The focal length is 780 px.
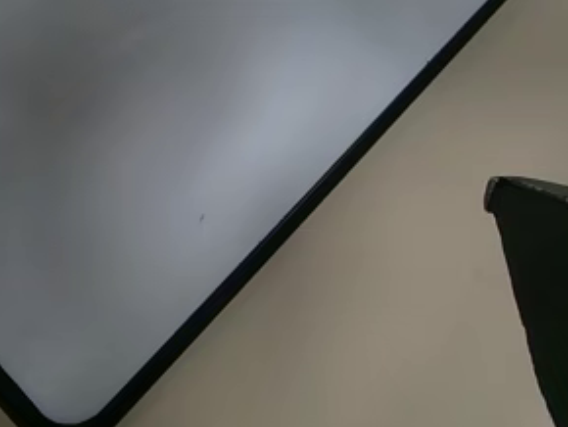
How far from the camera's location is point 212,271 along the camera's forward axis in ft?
0.565

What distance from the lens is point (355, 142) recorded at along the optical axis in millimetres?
196

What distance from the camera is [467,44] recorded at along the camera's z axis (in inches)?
9.21

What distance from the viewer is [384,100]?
8.00 inches

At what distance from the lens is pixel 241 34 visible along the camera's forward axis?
0.174 meters

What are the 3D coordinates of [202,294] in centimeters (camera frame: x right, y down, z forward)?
(-1.8, 1.8, 17.1)

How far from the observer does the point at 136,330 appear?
160mm

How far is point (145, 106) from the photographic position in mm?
160

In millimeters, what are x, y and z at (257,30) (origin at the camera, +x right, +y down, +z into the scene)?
(-6, -42, 177)

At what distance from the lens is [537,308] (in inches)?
3.92

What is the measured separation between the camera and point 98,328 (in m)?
0.154
